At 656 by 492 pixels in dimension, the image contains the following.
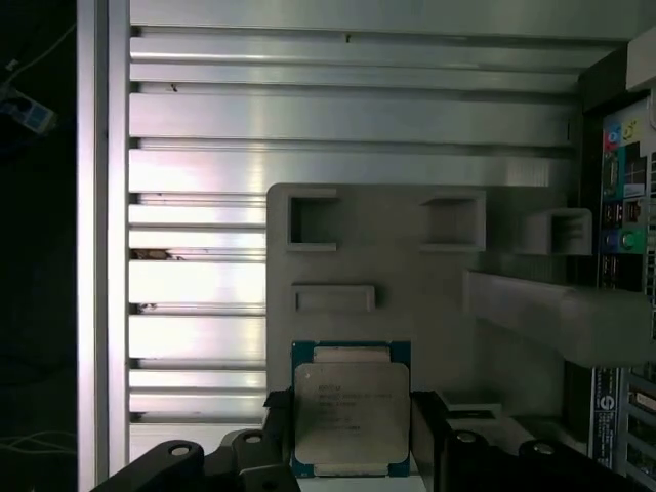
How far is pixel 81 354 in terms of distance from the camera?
0.288 metres

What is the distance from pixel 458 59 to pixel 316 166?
13.0cm

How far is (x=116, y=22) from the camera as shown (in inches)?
11.17

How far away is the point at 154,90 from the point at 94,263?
0.432ft

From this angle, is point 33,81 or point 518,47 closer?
point 518,47

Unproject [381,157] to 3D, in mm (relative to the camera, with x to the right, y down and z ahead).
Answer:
(39, -67, 292)

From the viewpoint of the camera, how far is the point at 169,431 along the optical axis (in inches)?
11.57

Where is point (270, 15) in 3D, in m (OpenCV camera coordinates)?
(-0.041, -0.168, 0.287)

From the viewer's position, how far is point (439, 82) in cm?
29.3

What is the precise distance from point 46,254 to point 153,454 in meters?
1.209

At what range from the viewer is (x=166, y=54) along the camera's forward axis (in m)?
0.286

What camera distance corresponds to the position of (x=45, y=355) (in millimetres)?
1088

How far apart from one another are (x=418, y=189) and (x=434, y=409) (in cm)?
18.5

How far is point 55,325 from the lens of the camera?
1.085 metres

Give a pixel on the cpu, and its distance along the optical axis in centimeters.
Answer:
(351, 411), 14.4 centimeters

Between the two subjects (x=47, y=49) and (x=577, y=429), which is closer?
(x=577, y=429)

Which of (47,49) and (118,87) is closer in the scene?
(118,87)

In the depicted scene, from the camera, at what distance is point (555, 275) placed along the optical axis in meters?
0.293
